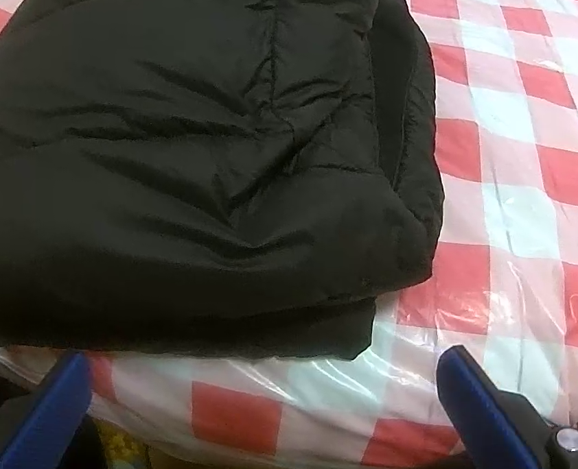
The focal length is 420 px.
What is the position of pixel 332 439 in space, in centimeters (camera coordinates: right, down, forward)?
(2.8, 12.6, 23.7)

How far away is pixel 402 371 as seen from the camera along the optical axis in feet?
0.740

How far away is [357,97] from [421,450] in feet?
0.716

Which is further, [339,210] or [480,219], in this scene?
[480,219]

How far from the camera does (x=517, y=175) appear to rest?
10.96 inches

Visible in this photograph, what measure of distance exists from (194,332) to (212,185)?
92mm

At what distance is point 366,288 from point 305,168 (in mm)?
61

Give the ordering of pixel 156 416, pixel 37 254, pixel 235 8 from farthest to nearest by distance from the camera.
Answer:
1. pixel 156 416
2. pixel 235 8
3. pixel 37 254

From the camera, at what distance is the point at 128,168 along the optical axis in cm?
16.4

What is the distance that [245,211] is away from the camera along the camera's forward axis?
0.174m

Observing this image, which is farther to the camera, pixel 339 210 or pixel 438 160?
pixel 438 160

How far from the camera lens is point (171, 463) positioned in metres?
0.598

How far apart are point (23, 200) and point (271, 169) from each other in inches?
4.27

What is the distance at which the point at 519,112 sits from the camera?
31.2cm

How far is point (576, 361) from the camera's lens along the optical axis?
206mm

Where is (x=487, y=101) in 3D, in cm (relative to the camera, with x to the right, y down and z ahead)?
(17.3, -11.5, 32.3)

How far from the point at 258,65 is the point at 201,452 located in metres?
0.261

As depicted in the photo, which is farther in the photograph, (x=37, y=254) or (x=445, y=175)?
(x=445, y=175)

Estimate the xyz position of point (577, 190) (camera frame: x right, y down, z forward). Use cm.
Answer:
(22.1, -3.3, 26.6)

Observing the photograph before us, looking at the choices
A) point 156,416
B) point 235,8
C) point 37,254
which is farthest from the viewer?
point 156,416

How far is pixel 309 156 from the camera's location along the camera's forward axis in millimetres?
189

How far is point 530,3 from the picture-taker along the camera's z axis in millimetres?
402

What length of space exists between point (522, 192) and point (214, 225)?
22.6 cm
